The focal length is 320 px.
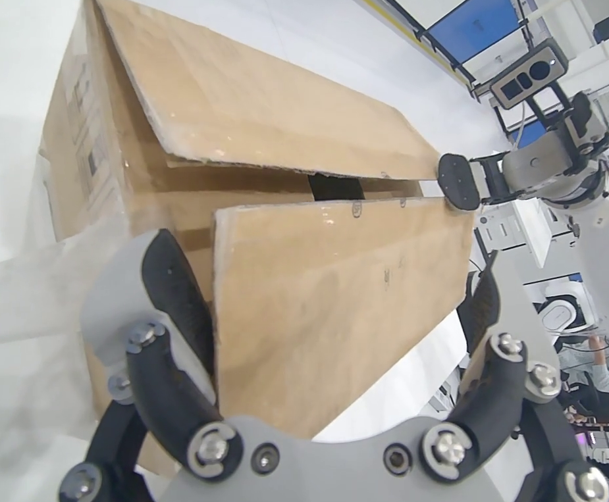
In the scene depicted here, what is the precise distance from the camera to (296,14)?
1739 millimetres

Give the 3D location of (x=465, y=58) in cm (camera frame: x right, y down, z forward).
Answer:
(220.3, -267.4, 397.9)

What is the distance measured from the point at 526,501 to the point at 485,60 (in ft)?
18.221

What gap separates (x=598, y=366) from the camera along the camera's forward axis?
174.2 centimetres

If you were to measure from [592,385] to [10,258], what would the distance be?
2.720 m

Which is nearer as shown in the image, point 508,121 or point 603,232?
point 603,232

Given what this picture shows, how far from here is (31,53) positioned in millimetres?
267

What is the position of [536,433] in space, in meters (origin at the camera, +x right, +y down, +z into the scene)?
(0.055, 0.044, 0.070)

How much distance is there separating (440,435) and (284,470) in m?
0.030

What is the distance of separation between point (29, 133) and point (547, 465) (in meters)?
0.360

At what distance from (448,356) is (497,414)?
62.4 cm

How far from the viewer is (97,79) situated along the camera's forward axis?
0.143m

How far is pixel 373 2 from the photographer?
264.3cm

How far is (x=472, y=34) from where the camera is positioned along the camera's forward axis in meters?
3.503

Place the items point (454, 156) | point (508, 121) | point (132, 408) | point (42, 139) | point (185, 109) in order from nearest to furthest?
point (132, 408) → point (185, 109) → point (42, 139) → point (454, 156) → point (508, 121)

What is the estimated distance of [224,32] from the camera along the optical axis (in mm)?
1318

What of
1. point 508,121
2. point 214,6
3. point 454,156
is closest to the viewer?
point 454,156

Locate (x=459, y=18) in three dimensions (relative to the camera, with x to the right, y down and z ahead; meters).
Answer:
(1.724, -2.623, 3.182)

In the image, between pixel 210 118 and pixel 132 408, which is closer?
pixel 132 408

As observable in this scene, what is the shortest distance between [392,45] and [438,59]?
1428 mm

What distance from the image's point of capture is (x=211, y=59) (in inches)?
6.31

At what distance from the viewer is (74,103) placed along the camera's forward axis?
0.168 m

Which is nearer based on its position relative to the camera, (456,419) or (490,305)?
(456,419)
